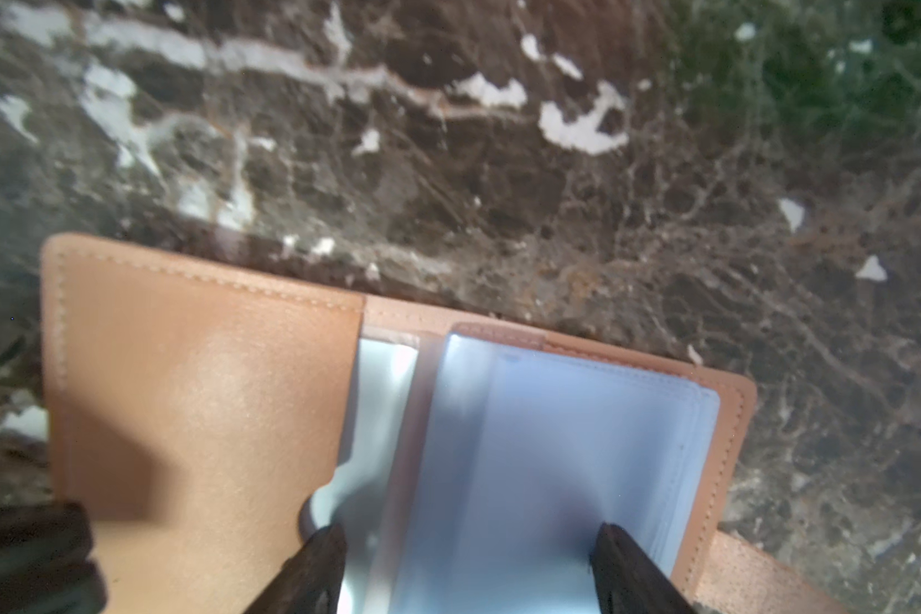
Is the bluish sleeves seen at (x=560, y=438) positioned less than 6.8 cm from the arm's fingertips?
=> Yes
